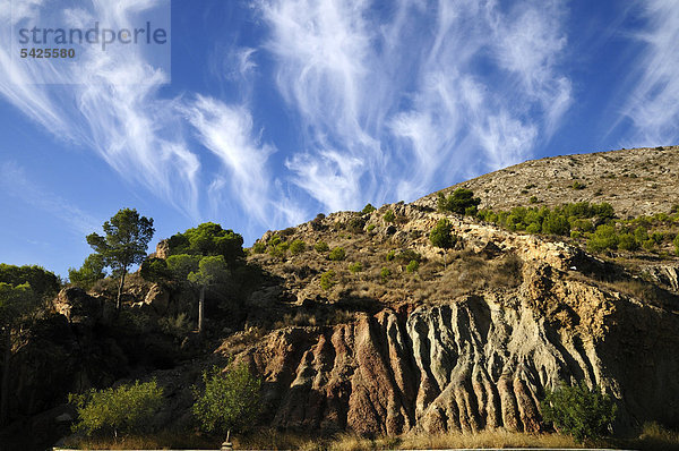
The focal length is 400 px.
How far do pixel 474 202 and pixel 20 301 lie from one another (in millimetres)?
60999

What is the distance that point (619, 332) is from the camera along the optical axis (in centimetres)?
2538

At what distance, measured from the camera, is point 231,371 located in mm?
24328

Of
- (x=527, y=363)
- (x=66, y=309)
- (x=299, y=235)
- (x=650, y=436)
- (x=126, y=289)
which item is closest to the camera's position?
(x=650, y=436)

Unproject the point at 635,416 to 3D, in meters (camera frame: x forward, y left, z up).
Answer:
(22.61, -16.70, -10.76)

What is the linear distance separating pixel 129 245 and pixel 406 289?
83.0 feet

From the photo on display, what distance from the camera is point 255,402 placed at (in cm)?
2338

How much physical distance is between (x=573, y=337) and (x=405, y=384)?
1118 centimetres

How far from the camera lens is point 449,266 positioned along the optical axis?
37938mm

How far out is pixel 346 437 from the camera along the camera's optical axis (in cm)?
2327

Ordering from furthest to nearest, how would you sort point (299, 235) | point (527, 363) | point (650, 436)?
1. point (299, 235)
2. point (527, 363)
3. point (650, 436)

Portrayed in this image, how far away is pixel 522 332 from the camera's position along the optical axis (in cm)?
2720

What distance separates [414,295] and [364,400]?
10024 millimetres

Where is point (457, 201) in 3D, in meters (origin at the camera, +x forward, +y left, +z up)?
(67.12, -19.81, 4.08)

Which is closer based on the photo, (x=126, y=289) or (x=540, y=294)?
(x=540, y=294)

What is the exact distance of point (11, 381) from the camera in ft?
83.6

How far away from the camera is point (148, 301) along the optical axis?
34062 millimetres

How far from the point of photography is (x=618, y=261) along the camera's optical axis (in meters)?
38.8

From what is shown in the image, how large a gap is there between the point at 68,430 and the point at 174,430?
655cm

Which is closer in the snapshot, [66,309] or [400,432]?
[400,432]

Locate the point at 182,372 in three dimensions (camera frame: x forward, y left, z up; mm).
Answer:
(29281, 11455, -10710)

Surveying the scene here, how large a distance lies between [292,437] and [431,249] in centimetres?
2710
